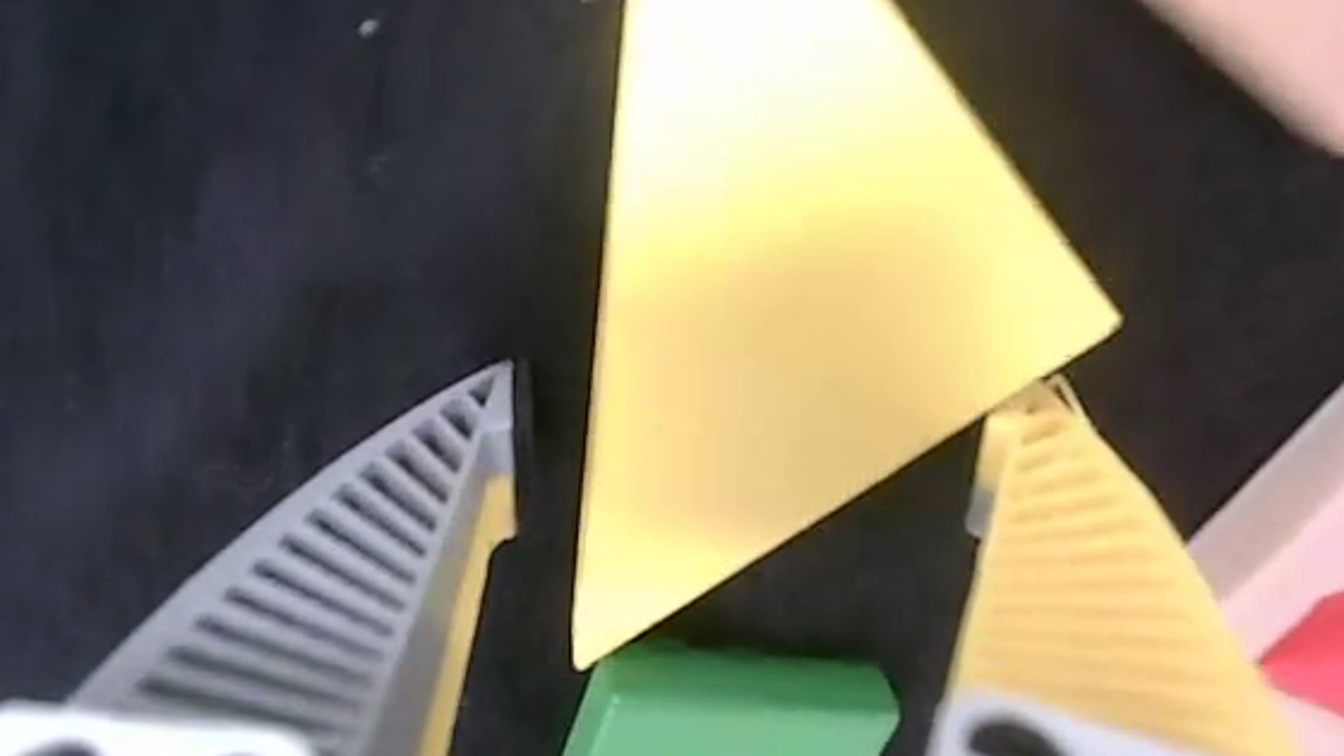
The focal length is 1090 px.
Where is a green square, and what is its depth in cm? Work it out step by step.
Position in the image: (682, 733)
Edge pixels: (574, 730), (891, 730)
Apparent span = 891 − 574 = 317 px
Physical span ≈ 3.5 cm
Distance from the camera = focal length × physical span / apparent span = 1090 × 3.5 / 317 = 12.0 cm
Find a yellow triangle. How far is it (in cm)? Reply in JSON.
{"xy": [836, 277], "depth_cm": 9.8}
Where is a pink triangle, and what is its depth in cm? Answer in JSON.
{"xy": [1321, 663], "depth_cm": 12.1}
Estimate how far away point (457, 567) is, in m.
0.10
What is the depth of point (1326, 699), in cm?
12.3
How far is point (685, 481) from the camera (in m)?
0.11
